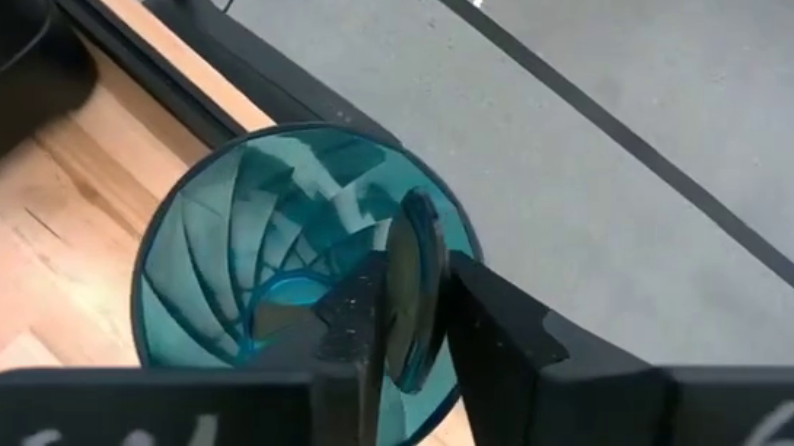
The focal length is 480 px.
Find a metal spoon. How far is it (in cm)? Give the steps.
Pixel: (410, 287)
Edges: (417, 188), (417, 392)
Size in pixels = 392 - 188 = 204 px
Actual size ≈ 4.5 cm
Distance = focal length × actual size / size in pixels = 480 × 4.5 / 204 = 10.6 cm
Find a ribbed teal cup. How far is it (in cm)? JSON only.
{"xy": [293, 264], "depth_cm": 13.7}
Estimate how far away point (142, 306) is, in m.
0.120
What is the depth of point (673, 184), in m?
1.439
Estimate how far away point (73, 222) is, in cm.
27.0
